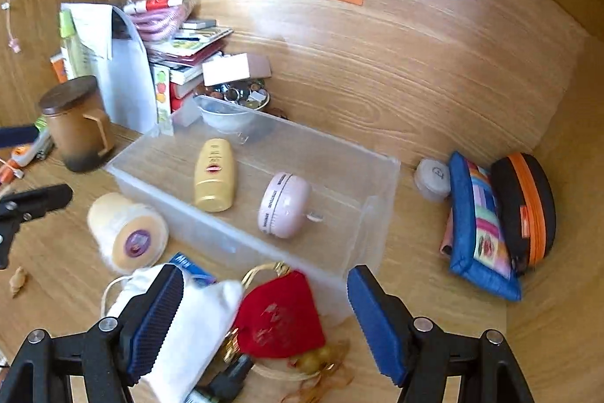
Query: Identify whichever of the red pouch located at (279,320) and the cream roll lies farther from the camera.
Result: The cream roll lies farther out.
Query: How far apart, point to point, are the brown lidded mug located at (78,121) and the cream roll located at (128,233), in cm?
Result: Just about 17.6 cm.
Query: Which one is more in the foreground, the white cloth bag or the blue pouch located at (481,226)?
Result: That's the white cloth bag.
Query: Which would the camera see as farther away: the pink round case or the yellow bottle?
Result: That would be the yellow bottle.
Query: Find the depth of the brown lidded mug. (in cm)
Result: Around 26.3 cm.
